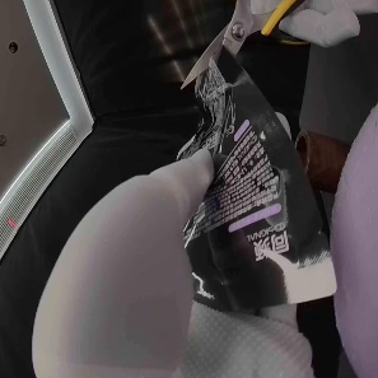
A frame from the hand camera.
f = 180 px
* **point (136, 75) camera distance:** 105.4 cm.
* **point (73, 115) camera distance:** 113.1 cm.
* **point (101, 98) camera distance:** 120.3 cm.
